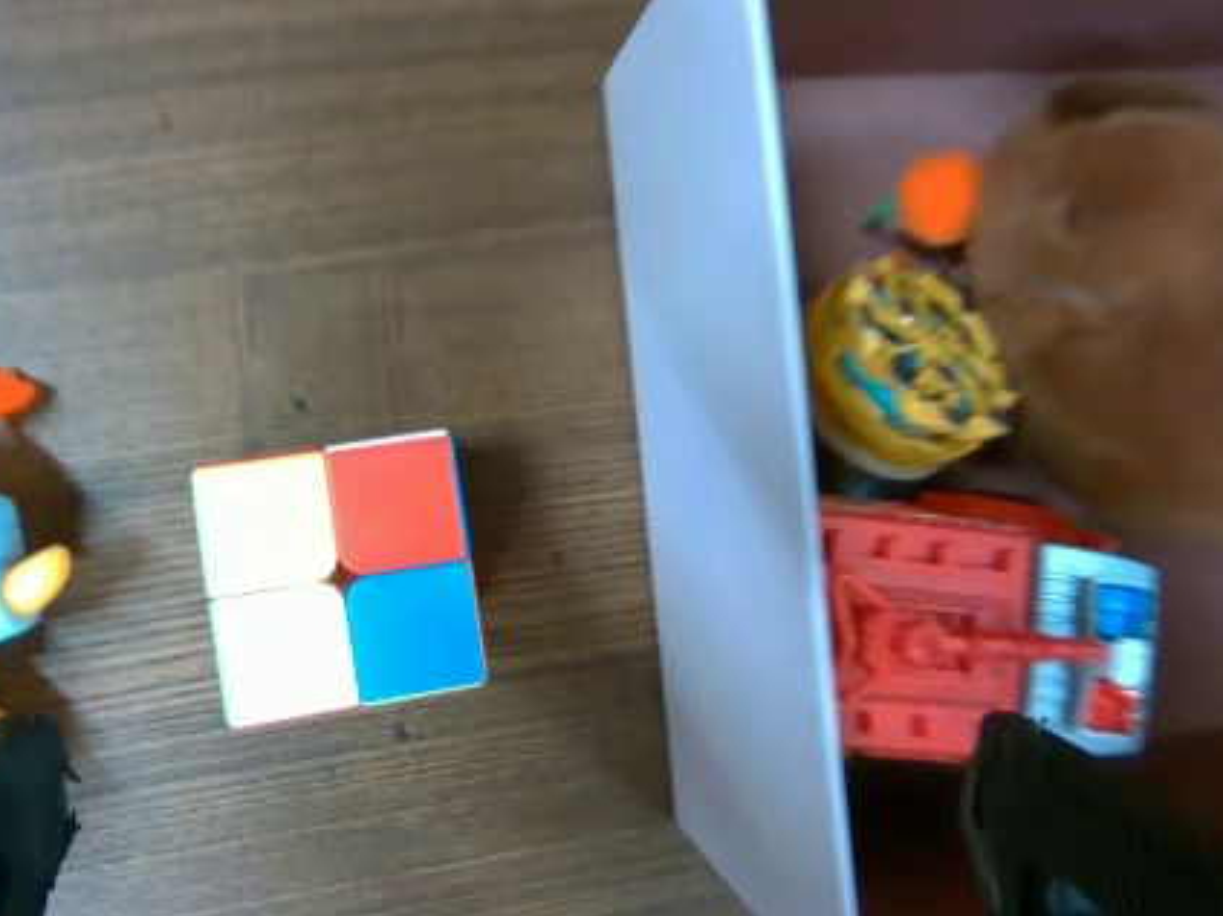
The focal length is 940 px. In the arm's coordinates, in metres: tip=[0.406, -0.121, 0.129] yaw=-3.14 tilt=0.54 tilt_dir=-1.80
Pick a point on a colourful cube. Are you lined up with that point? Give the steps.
Colourful cube: at (331, 524)
Spot straight below the gripper: (455, 634)
Gap right in the image ~ -0.024 m
Gap up in the image ~ 0.021 m
Image right, in the arm's axes = (cos(yaw), sin(yaw)) = (cos(-3.14), sin(-3.14)) = (-1.000, -0.002)
Image up, in the arm's axes = (-sin(yaw), cos(yaw)) = (0.002, -1.000)
Move = gap right * image right + gap up * image up = -0.024 * (-1.000, -0.002) + 0.021 * (0.002, -1.000) = (0.024, -0.021) m
Goal = tip + move = (0.406, -0.121) + (0.024, -0.021) = (0.430, -0.142) m
Distance to move = sqrt(0.024**2 + (-0.021)**2) = 0.032 m
Lined up (within 0.02 m)? 0.032 >= 0.02, so no
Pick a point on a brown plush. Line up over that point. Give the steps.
Brown plush: at (1209, 267)
Spot straight below the gripper: (455, 634)
Gap right in the image ~ 0.145 m
Gap up in the image ~ 0.073 m
Image right, in the arm's axes = (cos(yaw), sin(yaw)) = (cos(-3.14), sin(-3.14)) = (-1.000, -0.002)
Image up, in the arm's axes = (-sin(yaw), cos(yaw)) = (0.002, -1.000)
Move = gap right * image right + gap up * image up = 0.145 * (-1.000, -0.002) + 0.073 * (0.002, -1.000) = (-0.145, -0.073) m
Goal = tip + move = (0.406, -0.121) + (-0.145, -0.073) = (0.261, -0.194) m
Distance to move = sqrt((-0.145)**2 + (-0.073)**2) = 0.162 m
Already lined up (within 0.02 m)? 0.162 >= 0.02, so no
